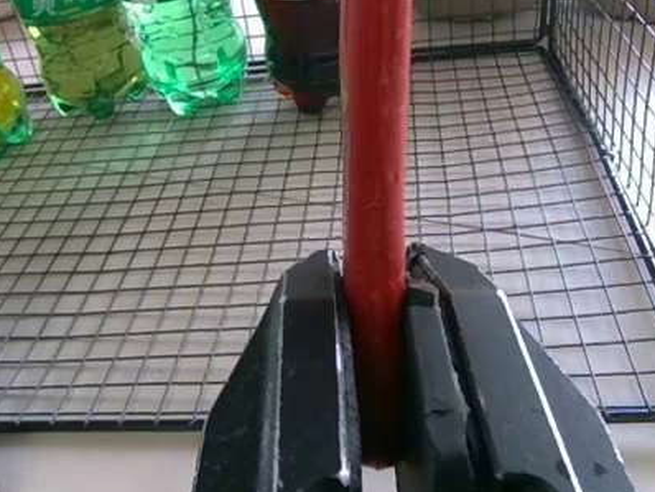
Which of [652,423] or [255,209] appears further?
[255,209]

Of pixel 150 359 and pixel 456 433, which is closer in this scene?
pixel 456 433

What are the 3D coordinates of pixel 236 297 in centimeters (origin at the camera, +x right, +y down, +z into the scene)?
(-3.5, 2.0, 25.2)

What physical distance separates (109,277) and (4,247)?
0.06 m

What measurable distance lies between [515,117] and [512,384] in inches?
11.07

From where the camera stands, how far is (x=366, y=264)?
73 mm

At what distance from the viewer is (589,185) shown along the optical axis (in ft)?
0.91

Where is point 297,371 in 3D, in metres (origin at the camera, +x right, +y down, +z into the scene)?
(-0.003, 0.012, 0.066)

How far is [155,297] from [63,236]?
6.8 centimetres

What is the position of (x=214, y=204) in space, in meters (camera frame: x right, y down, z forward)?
(-0.052, -0.019, 0.299)

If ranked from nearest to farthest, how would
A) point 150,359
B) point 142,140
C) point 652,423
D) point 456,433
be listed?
point 456,433 < point 652,423 < point 150,359 < point 142,140

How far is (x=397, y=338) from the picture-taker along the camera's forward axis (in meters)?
0.08

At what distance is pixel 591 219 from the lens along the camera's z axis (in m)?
0.26

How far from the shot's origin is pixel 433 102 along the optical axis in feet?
1.14

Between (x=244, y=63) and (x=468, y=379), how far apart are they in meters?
0.32

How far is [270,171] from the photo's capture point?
31.5 centimetres

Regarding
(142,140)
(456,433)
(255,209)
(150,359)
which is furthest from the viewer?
(142,140)

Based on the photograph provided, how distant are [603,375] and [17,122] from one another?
310 millimetres

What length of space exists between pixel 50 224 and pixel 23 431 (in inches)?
4.53

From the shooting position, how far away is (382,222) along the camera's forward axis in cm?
7.2

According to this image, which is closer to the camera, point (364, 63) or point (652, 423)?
point (364, 63)

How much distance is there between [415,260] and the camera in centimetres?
9.0

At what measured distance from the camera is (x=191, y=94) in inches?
13.94
